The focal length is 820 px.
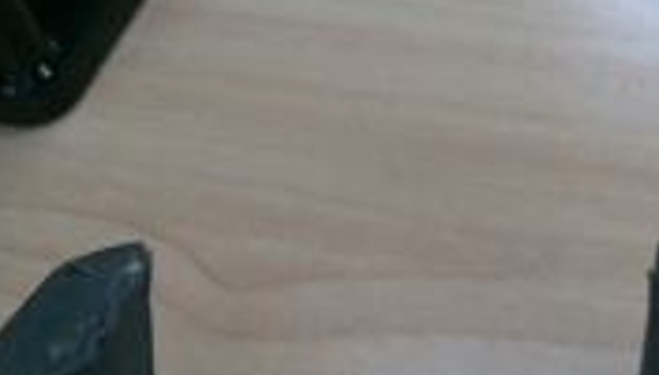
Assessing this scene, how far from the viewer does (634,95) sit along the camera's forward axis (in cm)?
20.0

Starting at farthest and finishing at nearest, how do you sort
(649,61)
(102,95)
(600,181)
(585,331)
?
1. (102,95)
2. (649,61)
3. (600,181)
4. (585,331)

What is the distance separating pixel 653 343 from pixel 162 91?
0.162 metres

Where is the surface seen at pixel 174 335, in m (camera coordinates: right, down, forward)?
(-0.034, 0.033, 0.178)

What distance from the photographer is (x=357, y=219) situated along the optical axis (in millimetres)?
189

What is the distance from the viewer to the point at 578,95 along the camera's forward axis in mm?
202

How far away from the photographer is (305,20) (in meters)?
0.235

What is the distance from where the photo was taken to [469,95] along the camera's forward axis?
0.208m

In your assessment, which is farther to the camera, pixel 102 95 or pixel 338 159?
pixel 102 95

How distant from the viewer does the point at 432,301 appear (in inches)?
6.80

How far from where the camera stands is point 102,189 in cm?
20.8

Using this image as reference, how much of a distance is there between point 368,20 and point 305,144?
0.047 metres

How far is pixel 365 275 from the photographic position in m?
0.180

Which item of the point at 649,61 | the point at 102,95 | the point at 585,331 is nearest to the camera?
the point at 585,331

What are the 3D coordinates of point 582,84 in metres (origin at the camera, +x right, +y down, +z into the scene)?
(0.063, -0.025, 0.204)

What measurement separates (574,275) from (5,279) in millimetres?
132

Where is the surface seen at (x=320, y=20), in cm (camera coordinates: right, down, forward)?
(-0.3, -4.7, 23.4)

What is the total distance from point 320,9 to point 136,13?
0.056 metres

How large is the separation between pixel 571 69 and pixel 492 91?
0.068 feet

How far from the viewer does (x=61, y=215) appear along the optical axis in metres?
0.205

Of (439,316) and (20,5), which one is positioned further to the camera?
(20,5)

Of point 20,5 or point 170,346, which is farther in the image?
point 20,5

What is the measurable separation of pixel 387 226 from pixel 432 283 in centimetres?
1.9
